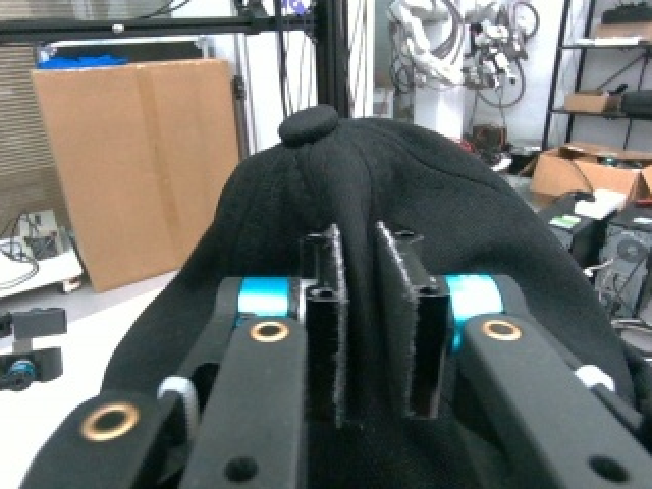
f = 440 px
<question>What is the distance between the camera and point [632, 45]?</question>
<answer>~2.59 m</answer>
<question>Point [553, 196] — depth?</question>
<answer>~2.59 m</answer>
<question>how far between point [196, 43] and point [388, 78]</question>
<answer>~1.49 m</answer>
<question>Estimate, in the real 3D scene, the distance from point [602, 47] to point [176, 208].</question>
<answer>~2.70 m</answer>
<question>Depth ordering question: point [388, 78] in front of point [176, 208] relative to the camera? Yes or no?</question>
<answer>No</answer>
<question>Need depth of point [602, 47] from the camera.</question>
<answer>~2.75 m</answer>
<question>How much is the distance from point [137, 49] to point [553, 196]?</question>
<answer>~2.31 m</answer>
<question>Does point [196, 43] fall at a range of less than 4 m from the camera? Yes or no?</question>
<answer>Yes</answer>
